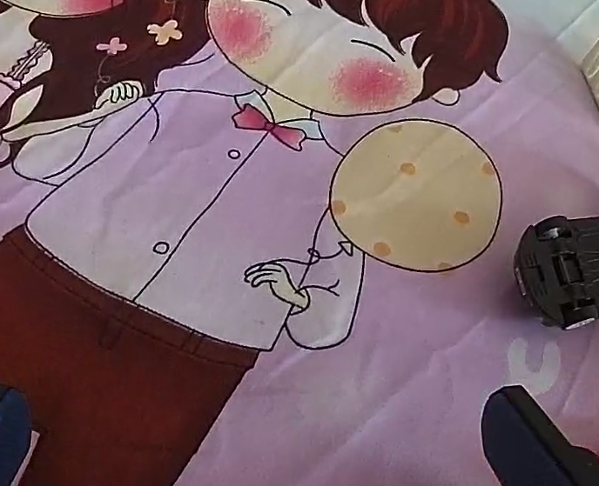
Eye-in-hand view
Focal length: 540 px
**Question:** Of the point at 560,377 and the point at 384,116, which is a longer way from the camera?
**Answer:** the point at 384,116

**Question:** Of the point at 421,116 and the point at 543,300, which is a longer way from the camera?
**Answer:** the point at 421,116

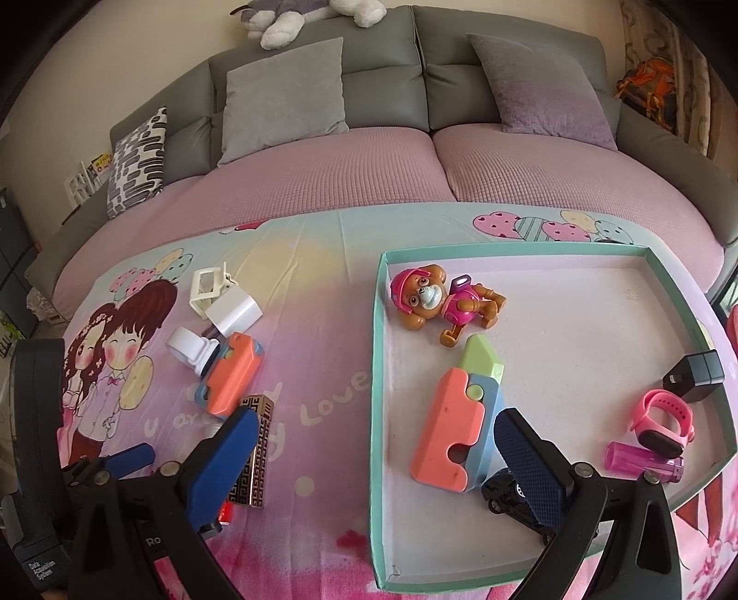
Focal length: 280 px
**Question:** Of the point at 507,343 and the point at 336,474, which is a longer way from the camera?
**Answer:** the point at 507,343

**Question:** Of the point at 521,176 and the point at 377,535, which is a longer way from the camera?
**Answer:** the point at 521,176

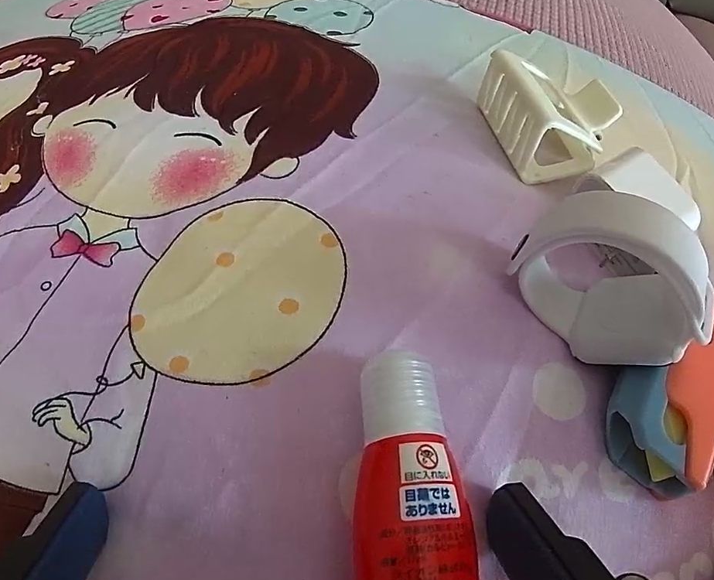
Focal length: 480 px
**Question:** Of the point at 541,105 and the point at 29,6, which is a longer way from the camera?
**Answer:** the point at 29,6

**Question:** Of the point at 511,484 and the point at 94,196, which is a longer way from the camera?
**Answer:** the point at 94,196

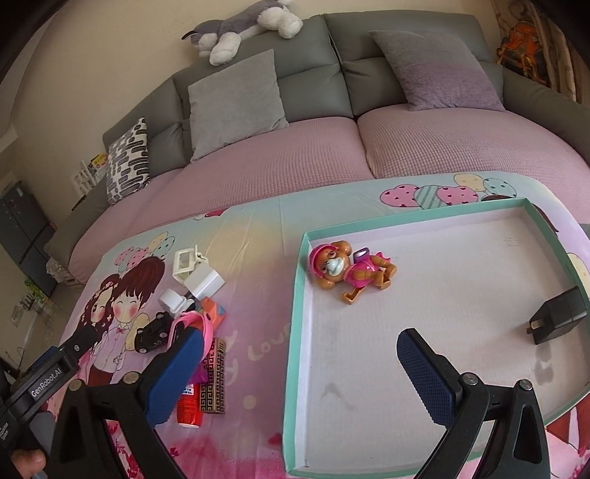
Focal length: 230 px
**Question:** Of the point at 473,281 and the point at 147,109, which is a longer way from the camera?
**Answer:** the point at 147,109

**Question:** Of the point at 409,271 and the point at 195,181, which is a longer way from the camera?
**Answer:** the point at 195,181

